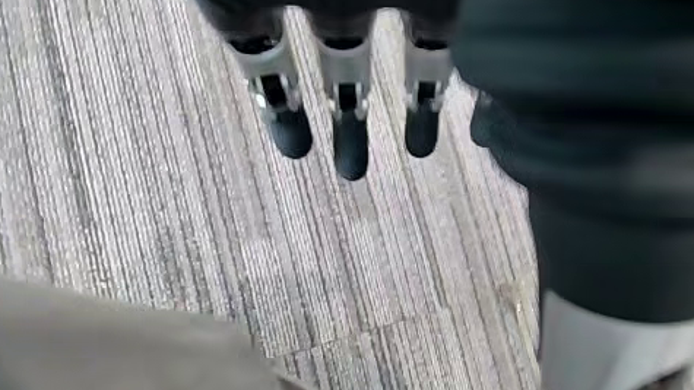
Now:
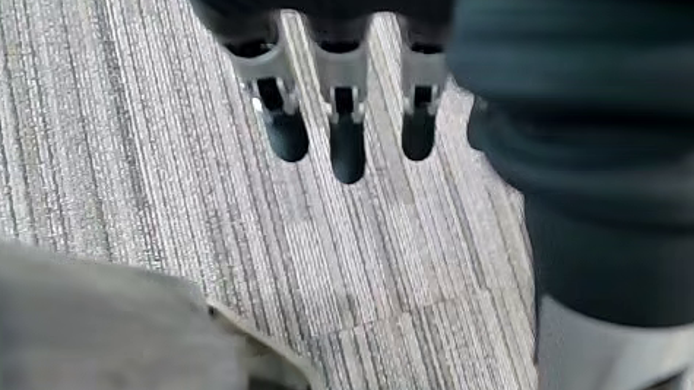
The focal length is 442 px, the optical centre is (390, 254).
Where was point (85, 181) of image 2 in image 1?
[25, 197]
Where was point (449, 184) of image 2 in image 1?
[413, 201]
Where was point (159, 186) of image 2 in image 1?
[107, 202]
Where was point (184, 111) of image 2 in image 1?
[135, 123]
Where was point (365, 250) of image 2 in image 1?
[326, 269]
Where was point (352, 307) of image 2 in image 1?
[310, 327]
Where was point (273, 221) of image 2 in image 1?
[229, 239]
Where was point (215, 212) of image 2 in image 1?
[167, 230]
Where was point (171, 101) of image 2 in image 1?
[121, 111]
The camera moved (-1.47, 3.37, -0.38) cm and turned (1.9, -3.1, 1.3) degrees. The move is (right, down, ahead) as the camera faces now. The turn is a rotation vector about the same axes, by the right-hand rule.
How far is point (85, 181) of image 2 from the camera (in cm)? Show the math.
Same point in image 1: (25, 197)
Lens distortion: small
With the camera's turn undone = (25, 197) rotated by (-1.9, 3.1, -1.3) degrees = (64, 222)
Shift in y = 222 − 181 = 41 px
Pixels from centre = 222 − 254 = -32 px
Depth = (focal length × move down − pixels from centre × move ahead) / shift = (442 × 3.37 − (-32) × (-0.38)) / 41 = (1489.54 − 12.16) / 41 = 1477.38 / 41 = 36.0 cm
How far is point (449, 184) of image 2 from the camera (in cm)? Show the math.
Same point in image 1: (413, 201)
Lens distortion: small
With the camera's turn undone = (413, 201) rotated by (-1.9, 3.1, -1.3) degrees = (436, 215)
Shift in y = 215 − 184 = 31 px
Pixels from centre = 215 − 254 = -39 px
Depth = (focal length × move down − pixels from centre × move ahead) / shift = (442 × 3.37 − (-39) × (-0.38)) / 31 = (1489.54 − 14.82) / 31 = 1474.72 / 31 = 47.6 cm
